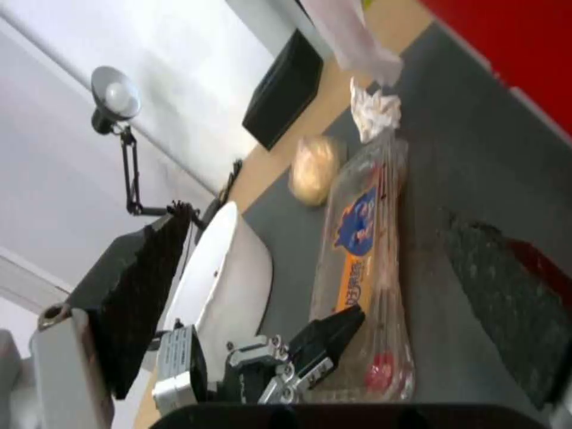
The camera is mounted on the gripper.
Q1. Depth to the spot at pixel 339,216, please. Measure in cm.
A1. 32.1 cm.

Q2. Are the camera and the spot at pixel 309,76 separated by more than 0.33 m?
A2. Yep.

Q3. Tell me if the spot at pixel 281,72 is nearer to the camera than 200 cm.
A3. Yep.

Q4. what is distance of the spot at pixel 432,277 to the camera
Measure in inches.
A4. 9.6 in.

